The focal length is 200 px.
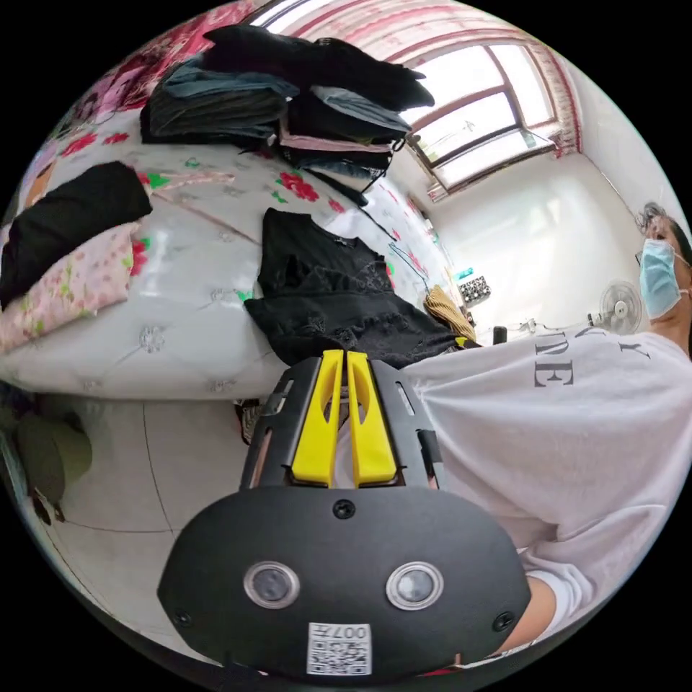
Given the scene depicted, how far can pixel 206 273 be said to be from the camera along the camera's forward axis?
239 millimetres

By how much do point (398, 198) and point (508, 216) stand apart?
1.279 m

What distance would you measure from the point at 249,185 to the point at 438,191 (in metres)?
2.165

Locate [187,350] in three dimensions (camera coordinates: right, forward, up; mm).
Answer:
(-193, 198, 1)

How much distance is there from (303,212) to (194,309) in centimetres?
39.0

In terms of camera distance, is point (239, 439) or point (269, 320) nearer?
point (269, 320)

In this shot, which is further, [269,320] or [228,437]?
[228,437]

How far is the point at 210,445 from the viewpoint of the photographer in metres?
0.719

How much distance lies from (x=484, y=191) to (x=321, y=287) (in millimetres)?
2552

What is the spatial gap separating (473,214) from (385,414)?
2.603 meters

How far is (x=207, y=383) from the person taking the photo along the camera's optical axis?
221 millimetres

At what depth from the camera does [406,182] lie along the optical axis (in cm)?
161.2

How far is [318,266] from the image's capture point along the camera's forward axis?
39.9 cm

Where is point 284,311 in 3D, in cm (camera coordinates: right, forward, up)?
(-9.8, 30.1, 6.3)

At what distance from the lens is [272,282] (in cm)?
30.3

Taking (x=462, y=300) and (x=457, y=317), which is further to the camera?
(x=462, y=300)

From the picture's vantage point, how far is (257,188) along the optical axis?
0.352 metres

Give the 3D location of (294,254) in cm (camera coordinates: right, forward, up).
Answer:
(-10.2, 35.3, 18.5)

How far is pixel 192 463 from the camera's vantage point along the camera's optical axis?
24.80 inches

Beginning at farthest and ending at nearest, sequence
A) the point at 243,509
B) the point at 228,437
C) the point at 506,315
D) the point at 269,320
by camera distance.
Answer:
the point at 506,315
the point at 228,437
the point at 269,320
the point at 243,509

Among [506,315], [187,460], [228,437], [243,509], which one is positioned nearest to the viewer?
[243,509]

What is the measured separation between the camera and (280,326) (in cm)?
28.1

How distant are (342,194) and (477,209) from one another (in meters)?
2.004
